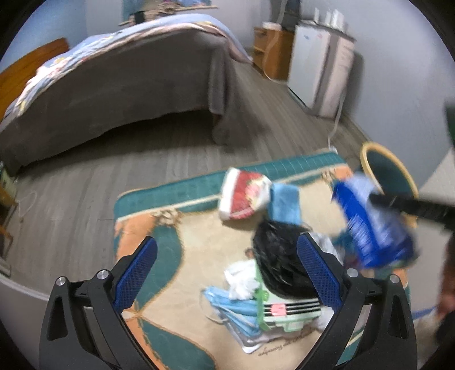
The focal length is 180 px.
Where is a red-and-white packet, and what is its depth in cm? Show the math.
Position in the image: (244, 196)
Edge pixels: (220, 192), (268, 201)
Apparent size = √((268 − 220)² + (201 − 192)²) = 49 px
Actual size ≈ 7.7 cm
Depth = focal length × actual size ÷ apparent size = 180 × 7.7 ÷ 49 = 28.3 cm
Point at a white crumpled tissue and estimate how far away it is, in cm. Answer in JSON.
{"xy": [242, 277], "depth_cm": 22.3}
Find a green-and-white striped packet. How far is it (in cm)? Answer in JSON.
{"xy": [287, 312], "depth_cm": 14.4}
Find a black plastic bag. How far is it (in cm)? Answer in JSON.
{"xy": [280, 256], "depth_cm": 17.2}
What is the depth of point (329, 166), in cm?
34.1
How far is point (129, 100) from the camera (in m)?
0.57
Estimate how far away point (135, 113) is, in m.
0.61
